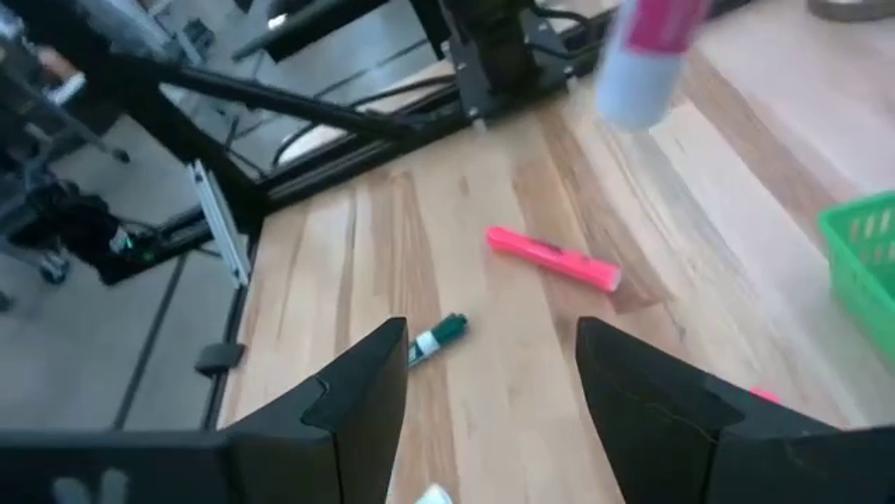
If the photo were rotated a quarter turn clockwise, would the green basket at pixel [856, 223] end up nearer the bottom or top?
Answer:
bottom
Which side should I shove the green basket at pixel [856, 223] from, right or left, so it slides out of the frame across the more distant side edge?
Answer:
right
